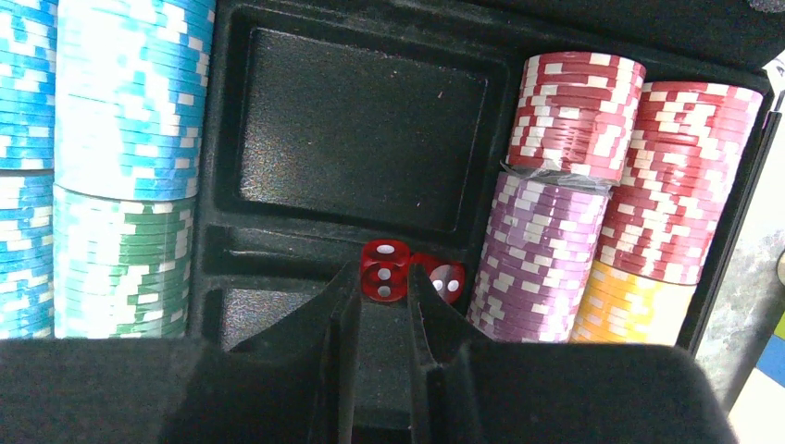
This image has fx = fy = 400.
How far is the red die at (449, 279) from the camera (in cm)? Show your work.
True span ≈ 2.0 cm
Endpoints: (429, 255), (461, 293)
Span in the image = √((461 - 429)² + (293 - 255)²) = 50 px
Depth = focal length × true span / span in the image = 400 × 2.0 / 50 = 16.0 cm
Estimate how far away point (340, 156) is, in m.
0.16
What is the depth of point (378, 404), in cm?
18.2
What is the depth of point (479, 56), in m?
0.14
